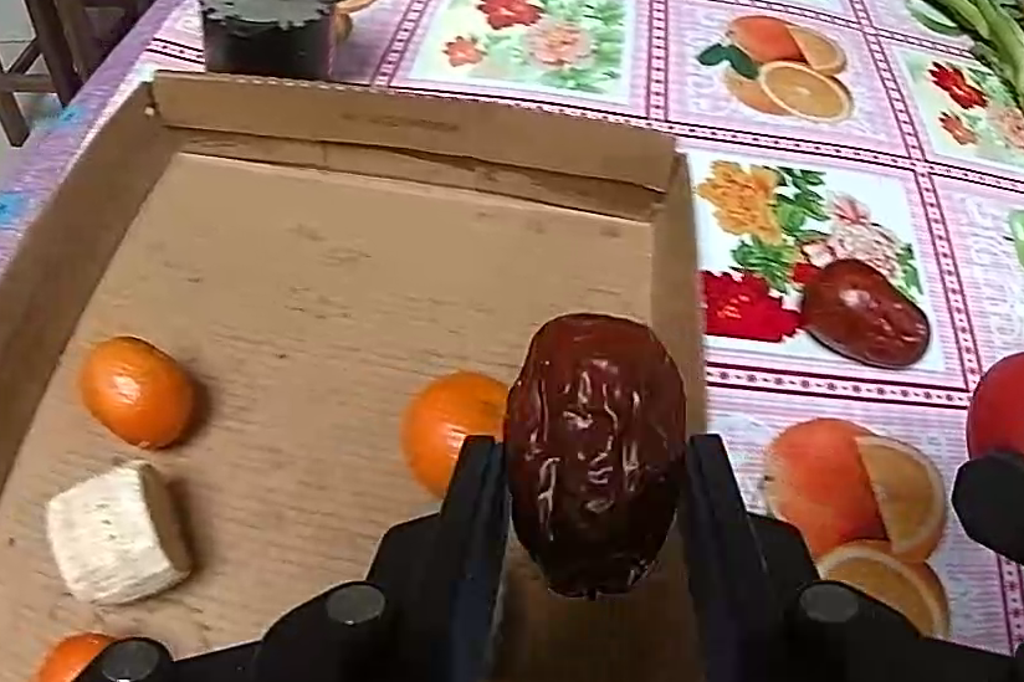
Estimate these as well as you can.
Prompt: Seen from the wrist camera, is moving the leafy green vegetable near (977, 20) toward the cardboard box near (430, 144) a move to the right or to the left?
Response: Left

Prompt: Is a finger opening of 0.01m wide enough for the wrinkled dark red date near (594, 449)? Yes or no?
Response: No

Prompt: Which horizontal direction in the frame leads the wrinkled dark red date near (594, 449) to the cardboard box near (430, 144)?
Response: Left

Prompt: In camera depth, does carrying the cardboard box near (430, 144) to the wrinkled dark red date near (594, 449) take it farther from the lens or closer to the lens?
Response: Closer

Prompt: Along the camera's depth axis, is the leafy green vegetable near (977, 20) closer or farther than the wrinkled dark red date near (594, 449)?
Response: Farther

